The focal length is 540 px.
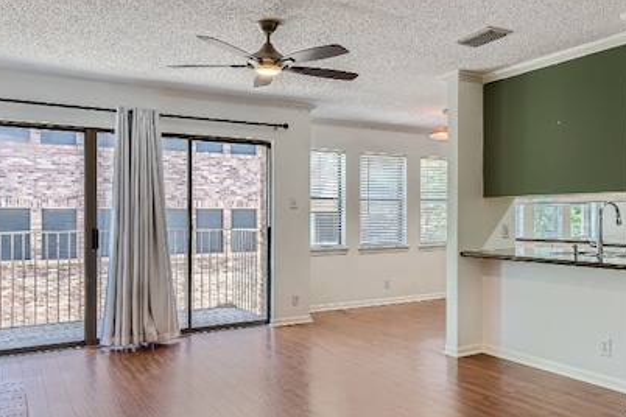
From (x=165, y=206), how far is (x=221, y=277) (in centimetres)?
138

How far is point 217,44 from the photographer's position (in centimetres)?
328

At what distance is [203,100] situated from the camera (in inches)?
237

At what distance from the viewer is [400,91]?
5813 mm

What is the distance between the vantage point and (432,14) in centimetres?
355

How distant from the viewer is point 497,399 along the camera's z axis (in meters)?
3.79

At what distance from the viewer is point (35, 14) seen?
12.0 feet

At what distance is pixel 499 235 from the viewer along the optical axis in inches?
207

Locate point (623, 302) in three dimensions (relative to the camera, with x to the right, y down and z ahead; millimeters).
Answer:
(2311, 701, 3952)

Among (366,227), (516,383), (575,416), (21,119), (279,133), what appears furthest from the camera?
(366,227)

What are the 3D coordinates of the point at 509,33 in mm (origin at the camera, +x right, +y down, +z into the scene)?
(1428, -1265, 3903)

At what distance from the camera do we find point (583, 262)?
13.2 feet

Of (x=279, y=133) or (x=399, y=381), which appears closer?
(x=399, y=381)

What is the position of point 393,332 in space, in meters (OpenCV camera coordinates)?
(0.90, 1.38, 6.01)

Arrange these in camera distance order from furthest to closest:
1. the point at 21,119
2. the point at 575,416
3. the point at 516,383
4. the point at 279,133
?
the point at 279,133
the point at 21,119
the point at 516,383
the point at 575,416

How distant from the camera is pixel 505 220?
5263 mm

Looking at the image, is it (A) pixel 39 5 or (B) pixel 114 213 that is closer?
(A) pixel 39 5

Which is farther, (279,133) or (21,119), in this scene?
(279,133)

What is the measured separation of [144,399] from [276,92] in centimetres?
345

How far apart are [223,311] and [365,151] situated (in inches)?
118

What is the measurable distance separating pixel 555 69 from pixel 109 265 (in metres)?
4.46

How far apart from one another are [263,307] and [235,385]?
2439mm

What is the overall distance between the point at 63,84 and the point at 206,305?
2.98m
